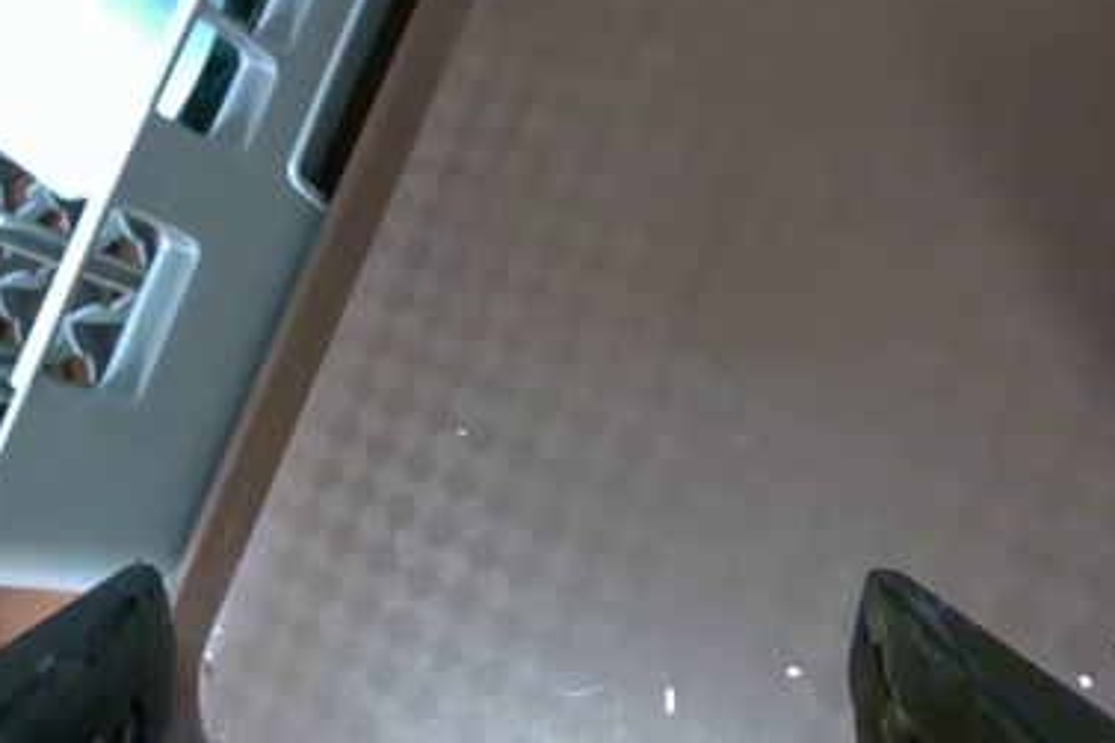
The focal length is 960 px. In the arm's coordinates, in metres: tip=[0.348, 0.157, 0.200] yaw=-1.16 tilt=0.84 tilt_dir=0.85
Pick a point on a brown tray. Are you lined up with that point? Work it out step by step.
Brown tray: at (868, 190)
Where the gripper would land, going straight down: (811, 628)
Offset right in the picture ≈ 0.028 m
Offset up in the picture ≈ 0.130 m
Picture right, in the arm's axes = (cos(yaw), sin(yaw)) = (cos(-1.16), sin(-1.16)) = (0.399, -0.917)
Picture up, in the arm's axes = (-sin(yaw), cos(yaw)) = (0.917, 0.399)
Move = offset right × picture right + offset up × picture up = 0.028 × (0.399, -0.917) + 0.130 × (0.917, 0.399) = (0.130, 0.026) m
Goal = tip + move = (0.348, 0.157) + (0.130, 0.026) = (0.478, 0.183) m
Length of the move = √(0.130² + 0.026²) = 0.133 m
Lined up (within 0.02 m)? 0.133 ≥ 0.02, so no
